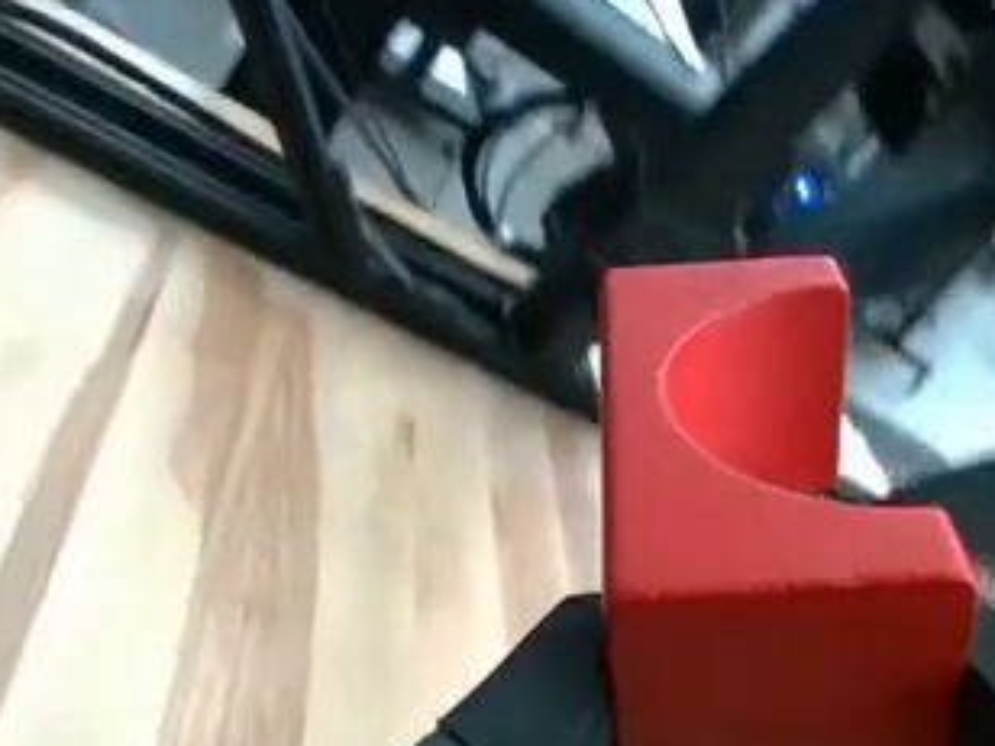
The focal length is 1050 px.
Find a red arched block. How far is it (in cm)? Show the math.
Pixel: (786, 595)
Endpoints: (605, 549), (950, 530)
Size in the image = sqrt((950 - 605)^2 + (549 - 530)^2) = 346 px
True size ≈ 2.8 cm
Depth = focal length * true size / size in the image = 1050 * 2.8 / 346 = 8.5 cm
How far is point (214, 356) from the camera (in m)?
0.480
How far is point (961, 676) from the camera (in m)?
0.086
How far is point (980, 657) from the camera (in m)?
0.087
